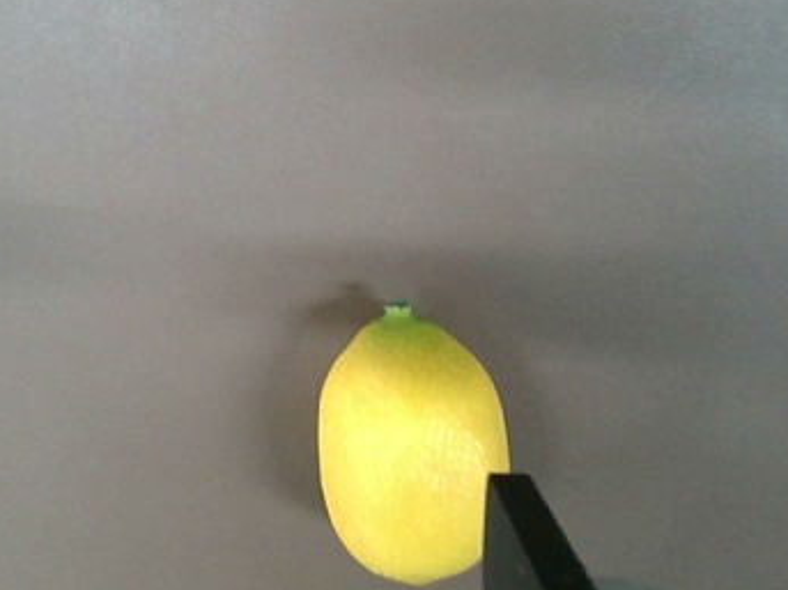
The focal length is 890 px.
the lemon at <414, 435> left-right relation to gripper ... right
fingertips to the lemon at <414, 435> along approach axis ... 10.6 centimetres
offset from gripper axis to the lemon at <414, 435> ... 5.1 centimetres right, then 2.5 centimetres down
